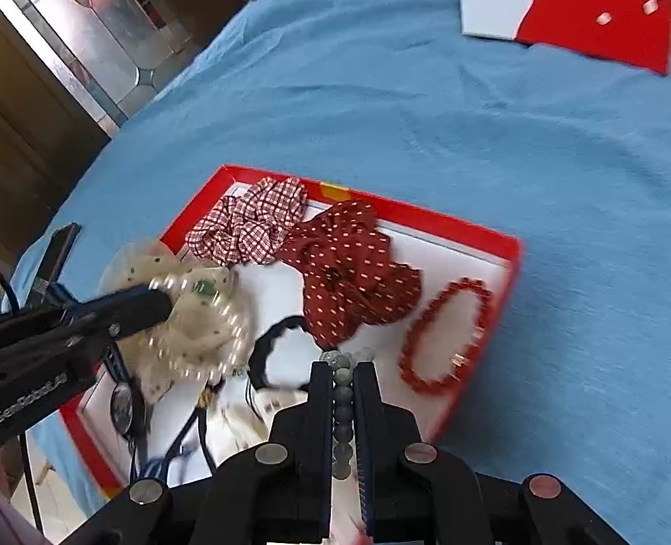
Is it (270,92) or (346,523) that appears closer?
(346,523)

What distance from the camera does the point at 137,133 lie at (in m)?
0.556

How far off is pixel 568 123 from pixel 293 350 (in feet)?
0.827

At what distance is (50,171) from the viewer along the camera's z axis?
2.516 ft

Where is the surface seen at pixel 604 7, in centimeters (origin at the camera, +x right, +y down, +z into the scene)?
(25.3, -24.8, 25.4)

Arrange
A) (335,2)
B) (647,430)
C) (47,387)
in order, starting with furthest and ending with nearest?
(335,2) > (647,430) > (47,387)

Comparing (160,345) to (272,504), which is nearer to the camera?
(272,504)

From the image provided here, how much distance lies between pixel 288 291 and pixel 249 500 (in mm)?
203

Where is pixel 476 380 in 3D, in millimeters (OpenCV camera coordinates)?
(74, 57, 199)

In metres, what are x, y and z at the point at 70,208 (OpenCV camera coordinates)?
(-0.413, -0.099, 0.527)

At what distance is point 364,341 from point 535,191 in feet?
0.495

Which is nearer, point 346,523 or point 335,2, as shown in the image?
point 346,523

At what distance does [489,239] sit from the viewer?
21.8cm

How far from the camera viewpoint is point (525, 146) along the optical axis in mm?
261

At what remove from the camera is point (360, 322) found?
228 mm

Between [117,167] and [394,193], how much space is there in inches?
17.10

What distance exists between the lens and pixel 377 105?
0.345 m

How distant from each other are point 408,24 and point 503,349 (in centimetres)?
40.6

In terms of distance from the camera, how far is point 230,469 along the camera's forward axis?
0.071 meters

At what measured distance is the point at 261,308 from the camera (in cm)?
26.5

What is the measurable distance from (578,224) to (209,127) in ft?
1.351

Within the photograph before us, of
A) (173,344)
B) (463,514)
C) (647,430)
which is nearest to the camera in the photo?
(463,514)

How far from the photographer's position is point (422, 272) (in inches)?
9.44
